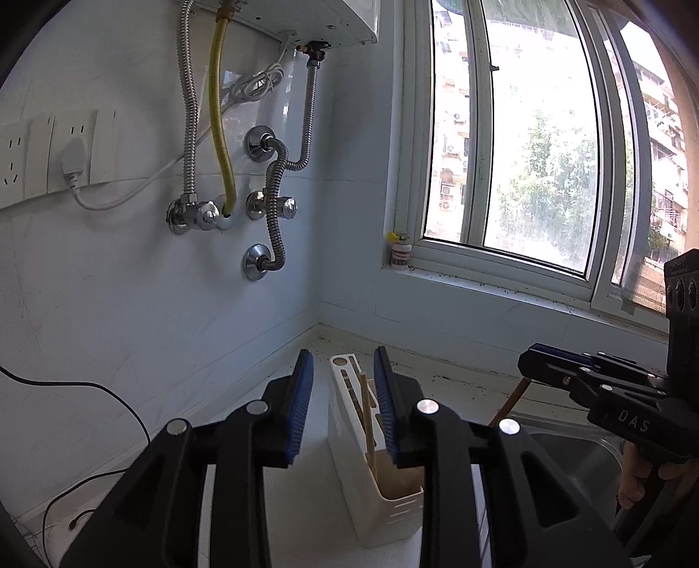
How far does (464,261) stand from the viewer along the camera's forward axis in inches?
22.00

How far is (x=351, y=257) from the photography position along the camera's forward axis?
61.1 centimetres

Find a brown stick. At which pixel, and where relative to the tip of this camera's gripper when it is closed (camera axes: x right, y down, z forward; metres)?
[511,404], offset (0.124, 0.048, 0.030)

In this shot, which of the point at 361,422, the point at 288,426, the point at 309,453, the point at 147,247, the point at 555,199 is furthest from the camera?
the point at 555,199

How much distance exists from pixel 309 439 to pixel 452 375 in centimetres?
34.9

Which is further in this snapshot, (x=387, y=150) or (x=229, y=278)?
(x=387, y=150)

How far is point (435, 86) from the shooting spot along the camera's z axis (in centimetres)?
47.9

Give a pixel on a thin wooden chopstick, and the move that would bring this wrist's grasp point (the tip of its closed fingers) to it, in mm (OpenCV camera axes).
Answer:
(367, 420), offset (21, 88, 109)

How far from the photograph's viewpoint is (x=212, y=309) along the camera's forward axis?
389 millimetres

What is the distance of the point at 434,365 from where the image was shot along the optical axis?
0.577 metres

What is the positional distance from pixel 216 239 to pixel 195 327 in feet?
0.451

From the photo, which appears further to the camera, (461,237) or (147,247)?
(461,237)

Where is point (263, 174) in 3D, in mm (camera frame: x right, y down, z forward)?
(-139, -201, 407)

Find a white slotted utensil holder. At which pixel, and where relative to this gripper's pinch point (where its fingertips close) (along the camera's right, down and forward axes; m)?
[371, 494], offset (0.022, 0.133, 0.047)

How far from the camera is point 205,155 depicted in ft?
0.970

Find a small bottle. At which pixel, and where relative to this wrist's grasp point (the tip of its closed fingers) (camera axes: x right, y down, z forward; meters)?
[401,251], offset (0.121, -0.126, 0.444)

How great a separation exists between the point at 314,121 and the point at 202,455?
58.7cm

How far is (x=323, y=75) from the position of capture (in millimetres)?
447

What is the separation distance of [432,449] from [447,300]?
511 mm

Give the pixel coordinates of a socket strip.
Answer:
(48, 153)

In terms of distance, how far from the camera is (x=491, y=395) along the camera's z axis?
19.80 inches

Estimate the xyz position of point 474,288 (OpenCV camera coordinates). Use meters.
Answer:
(0.263, -0.010, 0.507)
